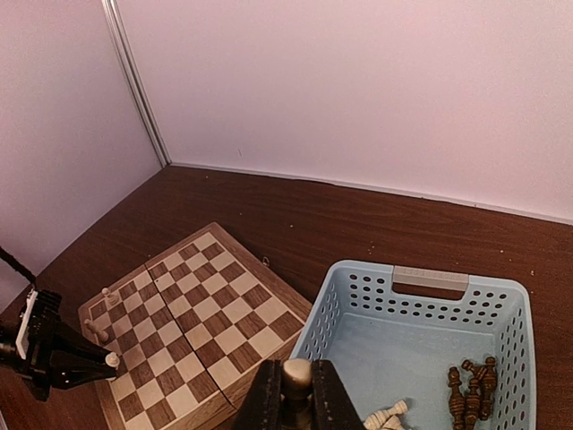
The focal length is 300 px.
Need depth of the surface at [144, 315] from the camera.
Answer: 14.5 in
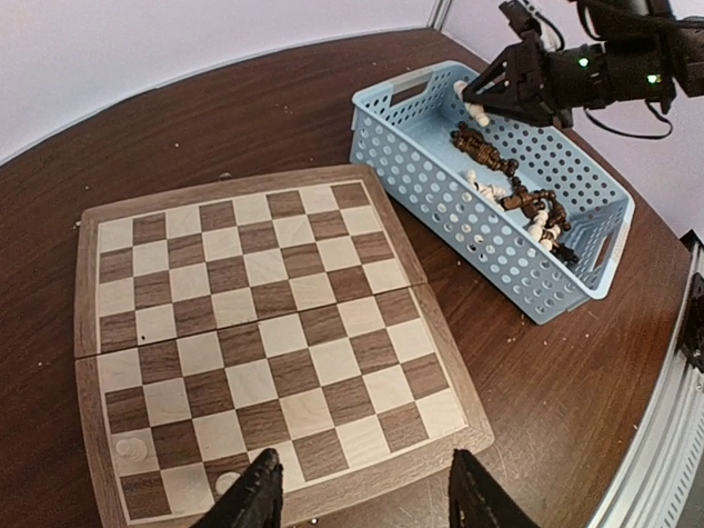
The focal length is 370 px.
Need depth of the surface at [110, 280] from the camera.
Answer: 10.1 in
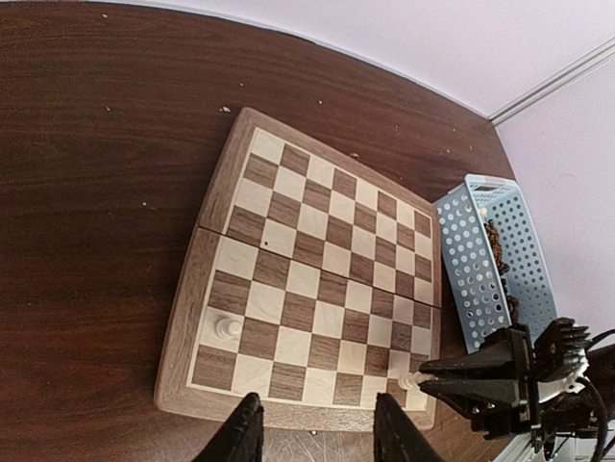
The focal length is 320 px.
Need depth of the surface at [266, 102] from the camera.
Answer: 14.1 in
